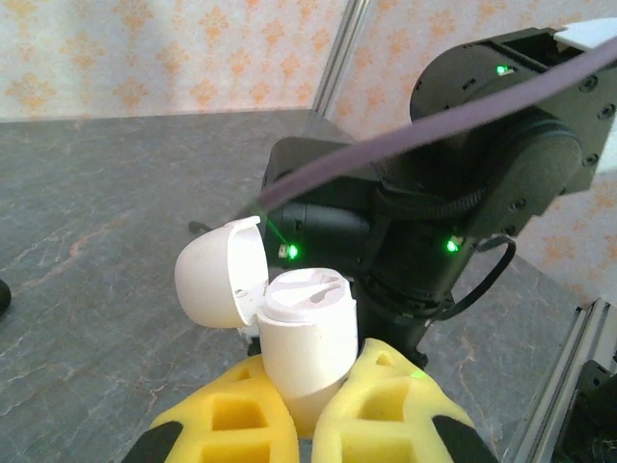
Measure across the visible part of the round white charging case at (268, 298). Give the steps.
Physical span ≈ 4.0 cm
Opposite edges: (207, 233), (343, 379)
Span in the image = √((343 − 207)² + (379 − 233)²) = 200 px
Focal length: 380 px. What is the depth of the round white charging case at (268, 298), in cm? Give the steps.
Depth = focal length × physical span ÷ span in the image = 380 × 4.0 ÷ 200 = 7.6 cm
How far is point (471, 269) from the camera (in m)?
0.61
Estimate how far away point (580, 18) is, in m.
0.60
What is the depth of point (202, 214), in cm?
50.6
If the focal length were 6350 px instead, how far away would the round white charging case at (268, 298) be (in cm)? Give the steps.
Depth = focal length × physical span ÷ span in the image = 6350 × 4.0 ÷ 200 = 127.0 cm
